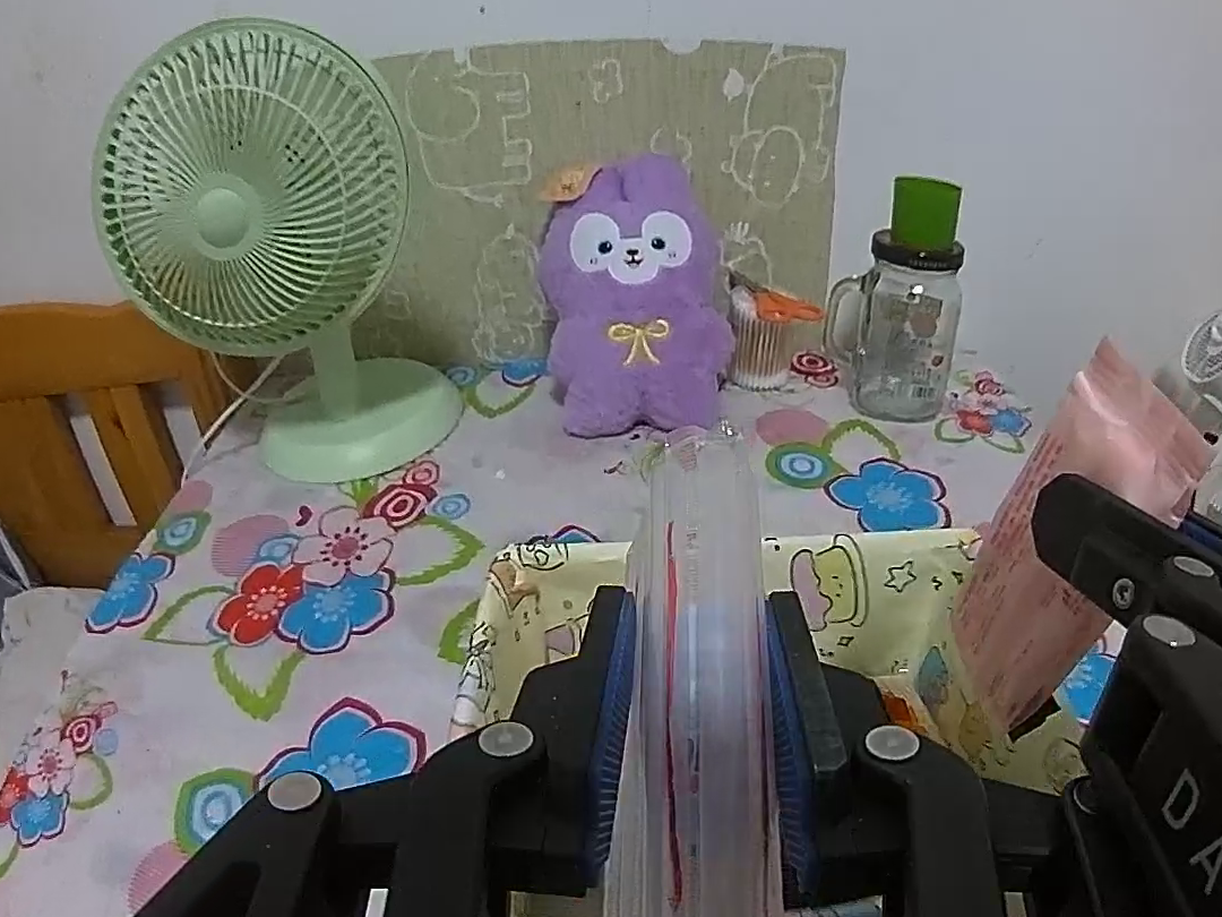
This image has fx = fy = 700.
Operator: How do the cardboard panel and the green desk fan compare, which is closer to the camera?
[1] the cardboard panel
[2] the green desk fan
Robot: 2
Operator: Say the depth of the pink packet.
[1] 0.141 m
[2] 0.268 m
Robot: 1
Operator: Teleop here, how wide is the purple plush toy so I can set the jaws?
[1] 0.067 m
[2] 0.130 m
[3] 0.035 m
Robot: 2
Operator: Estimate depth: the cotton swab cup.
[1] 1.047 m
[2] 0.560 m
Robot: 2
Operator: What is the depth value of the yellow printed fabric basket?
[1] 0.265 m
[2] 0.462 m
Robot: 1
